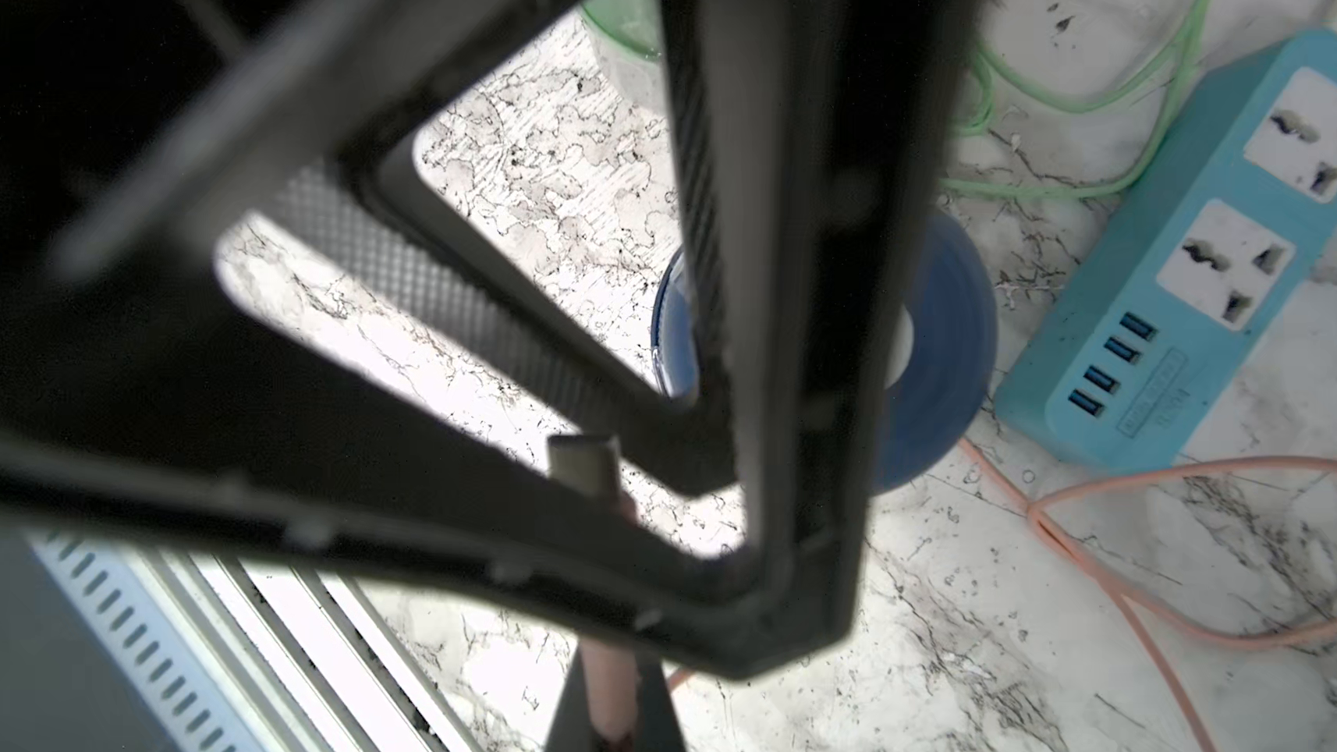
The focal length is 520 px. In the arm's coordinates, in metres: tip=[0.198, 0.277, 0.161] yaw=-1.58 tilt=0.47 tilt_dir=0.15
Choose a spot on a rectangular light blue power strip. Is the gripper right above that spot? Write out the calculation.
Rectangular light blue power strip: at (1204, 216)
Going straight down, the gripper lands at: (644, 485)
Offset right in the picture ≈ 0.203 m
Offset up in the picture ≈ 0.105 m
Picture right, in the arm's axes = (cos(yaw), sin(yaw)) = (cos(-1.58), sin(-1.58)) = (-0.009, -1.000)
Picture up, in the arm's axes = (-sin(yaw), cos(yaw)) = (1.000, -0.009)
Move = offset right × picture right + offset up × picture up = 0.203 × (-0.009, -1.000) + 0.105 × (1.000, -0.009) = (0.103, -0.204) m
Target = tip + move = (0.198, 0.277) + (0.103, -0.204) = (0.301, 0.073) m
Distance to move = √(0.103² + (-0.204)²) = 0.229 m
Lined up (within 0.02 m)? 0.229 ≥ 0.02, so no
